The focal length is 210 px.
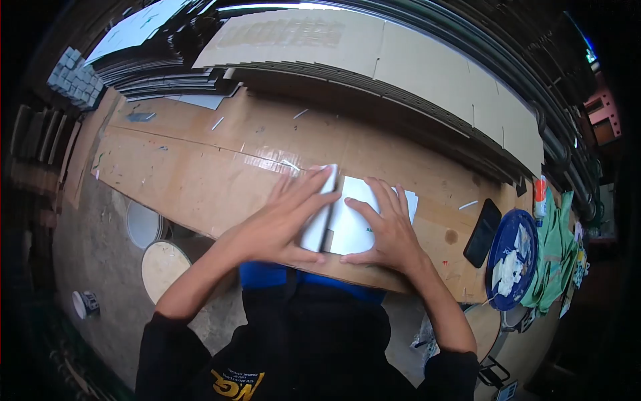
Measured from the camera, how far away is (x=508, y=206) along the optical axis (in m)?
0.392

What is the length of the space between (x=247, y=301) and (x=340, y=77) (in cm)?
55.1

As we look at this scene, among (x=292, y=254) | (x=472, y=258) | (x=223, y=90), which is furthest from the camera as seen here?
(x=223, y=90)

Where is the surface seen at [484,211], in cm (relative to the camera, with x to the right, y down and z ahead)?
(42.4, 1.9, 38.8)

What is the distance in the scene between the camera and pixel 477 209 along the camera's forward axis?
388 millimetres

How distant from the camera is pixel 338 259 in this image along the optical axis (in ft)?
1.200

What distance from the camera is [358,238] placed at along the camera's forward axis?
36.4 cm

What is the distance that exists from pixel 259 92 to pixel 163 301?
47.0 centimetres

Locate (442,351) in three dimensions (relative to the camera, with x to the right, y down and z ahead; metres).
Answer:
(0.244, 0.285, 0.262)

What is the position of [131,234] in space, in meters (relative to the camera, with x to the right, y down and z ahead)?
(-1.065, 0.175, 0.815)

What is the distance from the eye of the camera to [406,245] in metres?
0.308

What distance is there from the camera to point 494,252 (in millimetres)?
366

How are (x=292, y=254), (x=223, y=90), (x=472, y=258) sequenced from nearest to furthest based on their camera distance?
(x=292, y=254)
(x=472, y=258)
(x=223, y=90)

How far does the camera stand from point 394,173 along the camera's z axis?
392 millimetres

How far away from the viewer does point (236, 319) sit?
44.09 inches

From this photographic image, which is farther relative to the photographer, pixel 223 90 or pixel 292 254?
pixel 223 90

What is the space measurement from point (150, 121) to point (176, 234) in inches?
30.00

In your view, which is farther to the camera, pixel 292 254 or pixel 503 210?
pixel 503 210

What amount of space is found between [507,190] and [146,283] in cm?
147.2

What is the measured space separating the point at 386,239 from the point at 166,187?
473 mm

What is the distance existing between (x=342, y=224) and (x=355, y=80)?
0.241 m

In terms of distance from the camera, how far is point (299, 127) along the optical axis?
394 mm
